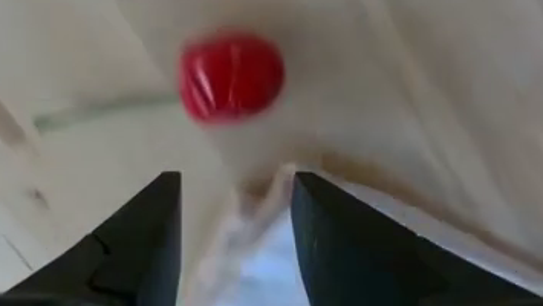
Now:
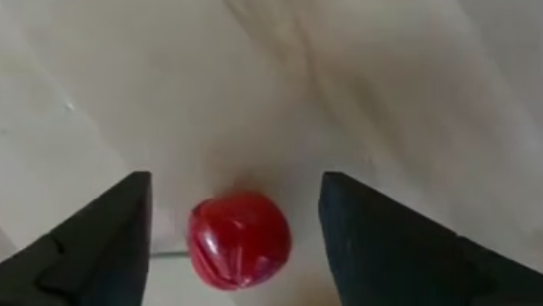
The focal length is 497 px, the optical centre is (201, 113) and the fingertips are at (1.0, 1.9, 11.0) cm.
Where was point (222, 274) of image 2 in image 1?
[213, 107]
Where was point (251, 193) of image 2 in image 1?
[246, 35]
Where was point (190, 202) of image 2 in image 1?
[180, 42]
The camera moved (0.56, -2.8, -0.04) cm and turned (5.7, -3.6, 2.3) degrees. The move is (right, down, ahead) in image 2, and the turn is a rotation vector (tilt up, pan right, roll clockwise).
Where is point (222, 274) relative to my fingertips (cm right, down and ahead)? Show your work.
Same point in image 1: (213, 107)
Lens distortion: small
Corrected for the turn = (213, 107) rotated by (-5.7, 3.6, -2.3) degrees = (245, 156)
Shift in y = 156 − 274 = -118 px
Pixels from centre = 156 − 113 = 43 px
Depth = (focal length × move down − pixels from centre × move ahead) / shift = (497 × (-2.8) − 43 × (-0.04)) / (-118) = (-1391.6 − (-1.72)) / (-118) = -1389.88 / (-118) = 11.8 cm
Right of the camera = (x − centre x) × depth / focal length = (222 − 201) × 11.8 / 497 = 0.5 cm
Down from the camera = (y − centre y) × depth / focal length = (274 − 113) × 11.8 / 497 = 3.8 cm
From the fingertips = (right, down, depth) − fingertips = (0.5, 3.8, 11.8) − (1.0, 1.9, 11.0) = (-0.5, 1.9, 0.8) cm
If I closed now, would that point be between the fingertips? no
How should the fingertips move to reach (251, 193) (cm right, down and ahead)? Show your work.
Same point in image 1: (246, 35)
Lens distortion: small
Corrected for the turn = (246, 35) rotated by (-5.7, 3.6, -2.3) degrees = (275, 82)
Shift in y = 82 − 193 = -111 px
Pixels from centre = 82 − 113 = -31 px
Depth = (focal length × move down − pixels from centre × move ahead) / shift = (497 × (-2.8) − (-31) × (-0.04)) / (-111) = (-1391.6 − 1.24) / (-111) = -1392.84 / (-111) = 12.5 cm
Right of the camera = (x − centre x) × depth / focal length = (251 − 201) × 12.5 / 497 = 1.3 cm
Down from the camera = (y − centre y) × depth / focal length = (193 − 113) × 12.5 / 497 = 2.0 cm
From the fingertips = (right, down, depth) − fingertips = (1.3, 2.0, 12.5) − (1.0, 1.9, 11.0) = (0.3, 0.1, 1.5) cm
If I closed now, would that point be between the fingertips? maybe
